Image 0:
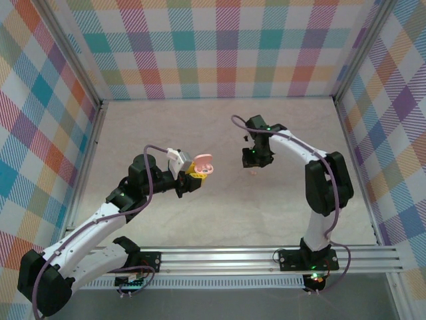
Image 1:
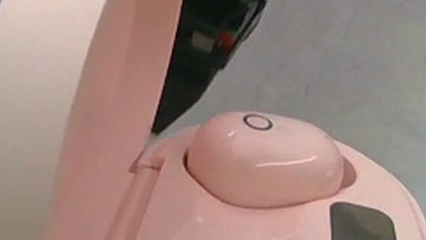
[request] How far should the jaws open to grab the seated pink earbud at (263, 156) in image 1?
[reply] about 0.8 inches
